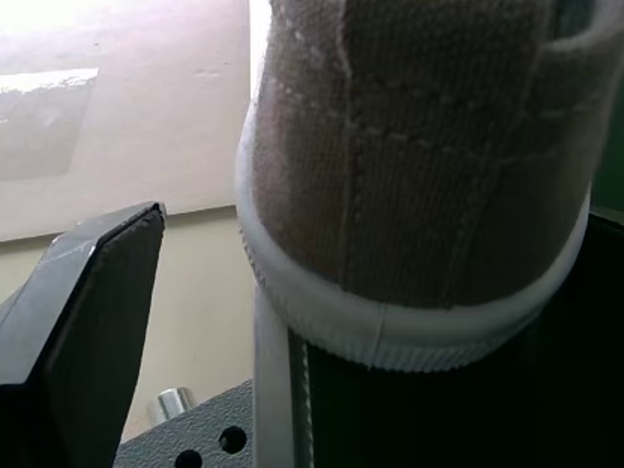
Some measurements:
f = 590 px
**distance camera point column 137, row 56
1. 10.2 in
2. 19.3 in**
1

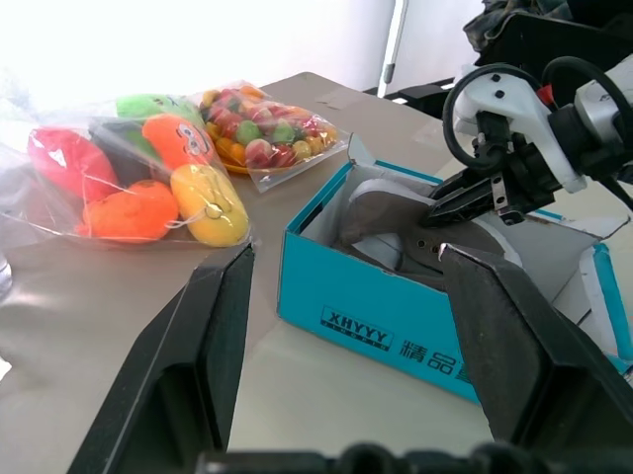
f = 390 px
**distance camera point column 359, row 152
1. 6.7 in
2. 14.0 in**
2

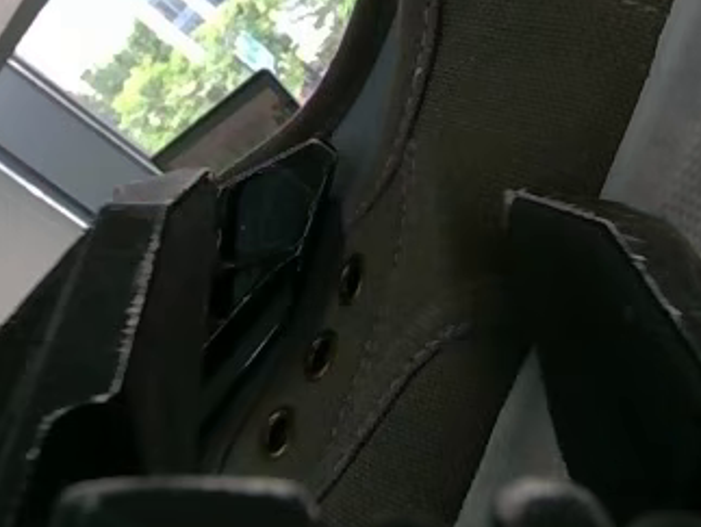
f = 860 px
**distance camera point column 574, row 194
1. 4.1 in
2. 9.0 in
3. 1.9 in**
1

